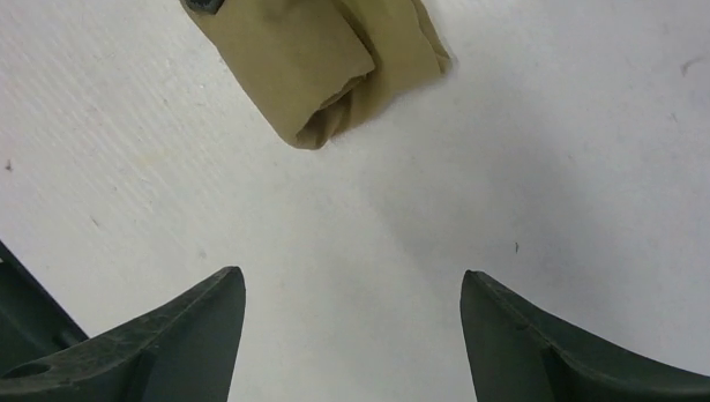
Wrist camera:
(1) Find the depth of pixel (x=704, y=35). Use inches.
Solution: 7.1 in.
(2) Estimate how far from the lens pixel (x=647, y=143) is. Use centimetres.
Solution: 19.6 cm.
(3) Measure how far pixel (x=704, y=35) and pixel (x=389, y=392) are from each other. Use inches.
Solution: 8.1 in.
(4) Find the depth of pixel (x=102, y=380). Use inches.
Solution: 2.7 in.
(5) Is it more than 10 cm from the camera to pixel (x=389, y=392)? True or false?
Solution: True.
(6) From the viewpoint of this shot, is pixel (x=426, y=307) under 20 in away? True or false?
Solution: True.
